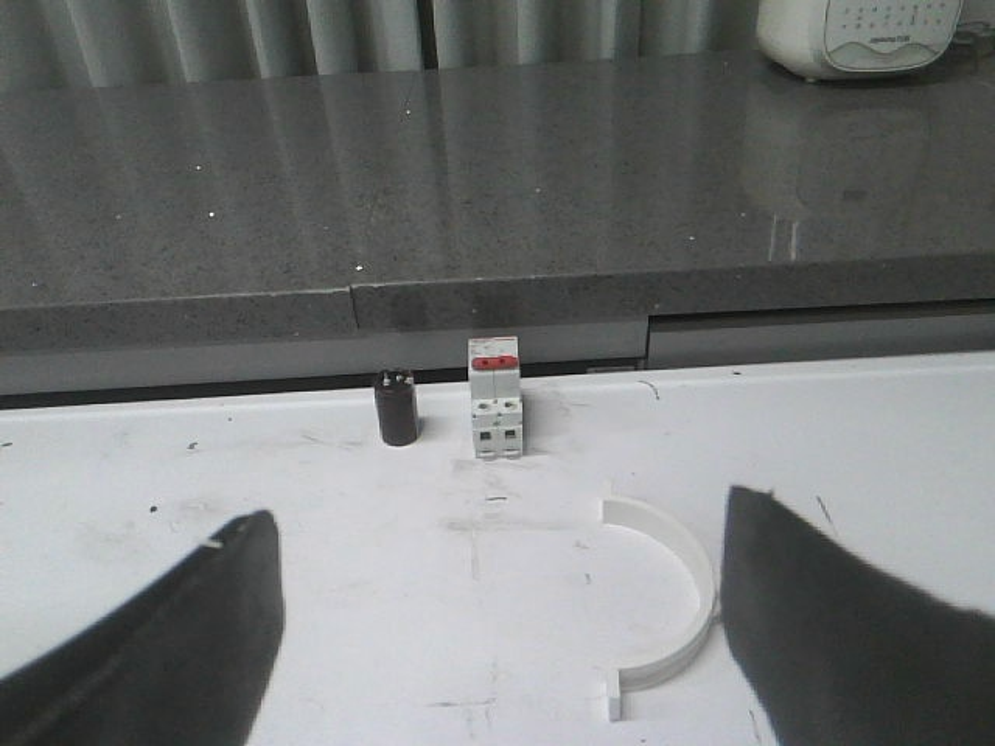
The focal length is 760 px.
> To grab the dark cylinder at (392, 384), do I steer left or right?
left
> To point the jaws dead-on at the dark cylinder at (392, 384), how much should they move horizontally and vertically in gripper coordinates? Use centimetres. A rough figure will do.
left by 8, down by 14
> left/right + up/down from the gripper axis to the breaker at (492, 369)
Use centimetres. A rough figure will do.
left by 1, down by 12
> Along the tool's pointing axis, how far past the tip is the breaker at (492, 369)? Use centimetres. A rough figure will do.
38
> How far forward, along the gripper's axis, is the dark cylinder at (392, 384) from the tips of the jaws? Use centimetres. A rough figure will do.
40
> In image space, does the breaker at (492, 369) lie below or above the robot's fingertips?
above
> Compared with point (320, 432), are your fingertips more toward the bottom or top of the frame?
bottom
